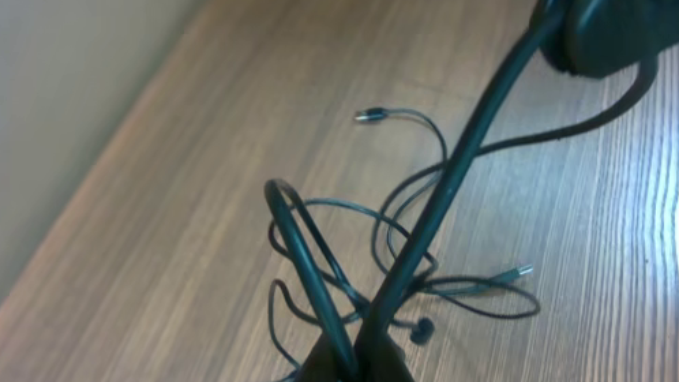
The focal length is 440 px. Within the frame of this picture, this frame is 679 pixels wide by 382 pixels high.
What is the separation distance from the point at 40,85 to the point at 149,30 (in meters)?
0.16

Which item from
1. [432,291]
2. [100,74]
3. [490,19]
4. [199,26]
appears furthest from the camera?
[199,26]

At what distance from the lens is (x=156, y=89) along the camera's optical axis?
52.9cm

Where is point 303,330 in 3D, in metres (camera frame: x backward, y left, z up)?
(-0.379, 0.030, -0.119)

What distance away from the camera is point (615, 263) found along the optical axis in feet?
1.22

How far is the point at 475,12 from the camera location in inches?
20.81

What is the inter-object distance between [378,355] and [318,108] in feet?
1.41

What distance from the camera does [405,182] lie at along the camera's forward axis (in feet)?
1.42

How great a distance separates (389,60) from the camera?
1.670 feet

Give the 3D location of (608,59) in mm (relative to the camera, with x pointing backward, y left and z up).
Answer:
(-82, -52, 25)

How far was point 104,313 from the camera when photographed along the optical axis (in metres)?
0.41

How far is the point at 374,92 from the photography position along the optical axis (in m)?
0.49

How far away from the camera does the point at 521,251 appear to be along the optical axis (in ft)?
1.27

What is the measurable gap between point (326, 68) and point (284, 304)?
0.897ft

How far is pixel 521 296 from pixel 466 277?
48 mm

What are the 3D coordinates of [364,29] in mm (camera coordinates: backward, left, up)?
(-537, -31, 196)

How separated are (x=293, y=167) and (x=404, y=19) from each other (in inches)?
9.35

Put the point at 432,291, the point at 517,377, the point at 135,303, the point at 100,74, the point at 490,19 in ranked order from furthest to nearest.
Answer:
the point at 490,19 → the point at 100,74 → the point at 135,303 → the point at 432,291 → the point at 517,377

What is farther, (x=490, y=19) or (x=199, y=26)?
(x=199, y=26)

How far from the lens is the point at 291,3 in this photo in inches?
22.55

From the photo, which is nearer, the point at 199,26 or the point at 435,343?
the point at 435,343

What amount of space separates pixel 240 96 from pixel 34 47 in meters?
0.19

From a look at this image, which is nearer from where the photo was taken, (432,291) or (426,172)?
(432,291)
